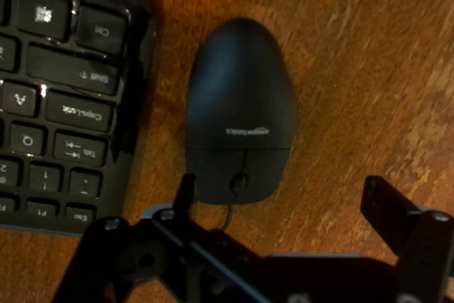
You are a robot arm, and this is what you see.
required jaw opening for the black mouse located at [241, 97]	2.3 inches.
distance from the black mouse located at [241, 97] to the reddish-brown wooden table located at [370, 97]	3.8 inches.
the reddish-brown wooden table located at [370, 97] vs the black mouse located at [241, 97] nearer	The black mouse.
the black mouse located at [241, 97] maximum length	4.1 inches.
